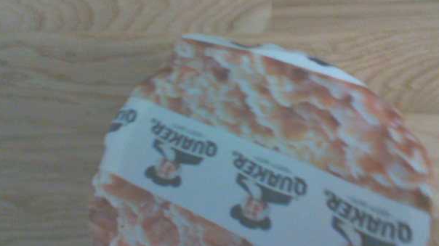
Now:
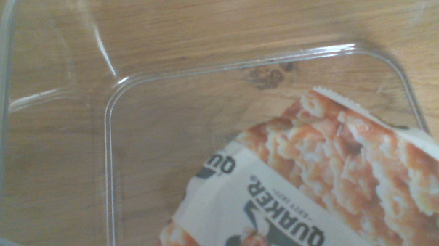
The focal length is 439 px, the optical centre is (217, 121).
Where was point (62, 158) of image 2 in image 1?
out of view
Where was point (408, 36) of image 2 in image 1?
out of view
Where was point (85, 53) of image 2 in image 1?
out of view
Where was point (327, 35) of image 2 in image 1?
out of view
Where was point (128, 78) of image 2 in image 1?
out of view
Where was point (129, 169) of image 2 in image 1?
out of view
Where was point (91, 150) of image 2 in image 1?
out of view
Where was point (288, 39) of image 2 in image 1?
out of view
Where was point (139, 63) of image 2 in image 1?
out of view
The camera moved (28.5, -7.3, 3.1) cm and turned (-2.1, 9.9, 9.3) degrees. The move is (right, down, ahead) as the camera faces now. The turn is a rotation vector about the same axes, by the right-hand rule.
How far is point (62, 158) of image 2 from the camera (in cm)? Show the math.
Match in image 1: out of view, so can't triangulate
Depth ≈ 35.8 cm
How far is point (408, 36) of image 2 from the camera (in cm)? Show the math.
Match in image 1: out of view, so can't triangulate
Depth ≈ 40.9 cm
